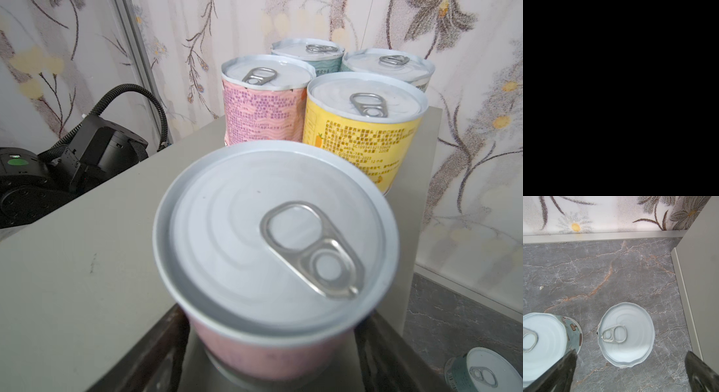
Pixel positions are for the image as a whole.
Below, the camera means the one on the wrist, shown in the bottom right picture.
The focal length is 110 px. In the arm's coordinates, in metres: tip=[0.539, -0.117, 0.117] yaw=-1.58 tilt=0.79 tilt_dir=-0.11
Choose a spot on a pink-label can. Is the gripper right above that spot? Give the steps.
Pink-label can: at (626, 334)
Spot straight below the gripper: (625, 348)
Error right in the image ≈ 0.001 m
Error up in the image ≈ 0.016 m
Image right, in the arm's axes = (cos(yaw), sin(yaw)) = (cos(-1.58), sin(-1.58)) = (-0.009, -1.000)
Image up, in the arm's axes = (-sin(yaw), cos(yaw)) = (1.000, -0.009)
Move = error right × image right + error up × image up = 0.001 × (-0.009, -1.000) + 0.016 × (1.000, -0.009) = (0.016, -0.001) m
Target = tip + move = (0.539, -0.117) + (0.016, -0.001) = (0.555, -0.118) m
Length of the move = √(0.016² + (-0.001)²) = 0.016 m
Lined up (within 0.02 m)? 0.016 < 0.02, so yes
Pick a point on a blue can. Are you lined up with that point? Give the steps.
Blue can: at (531, 349)
Spot straight below the gripper: (625, 348)
Error right in the image ≈ -0.109 m
Error up in the image ≈ 0.001 m
Image right, in the arm's axes = (cos(yaw), sin(yaw)) = (cos(-1.58), sin(-1.58)) = (-0.009, -1.000)
Image up, in the arm's axes = (-sin(yaw), cos(yaw)) = (1.000, -0.009)
Move = error right × image right + error up × image up = -0.109 × (-0.009, -1.000) + 0.001 × (1.000, -0.009) = (0.002, 0.109) m
Target = tip + move = (0.539, -0.117) + (0.002, 0.109) = (0.541, -0.008) m
Length of the move = √(0.002² + 0.109²) = 0.109 m
Lined up (within 0.02 m)? 0.109 ≥ 0.02, so no
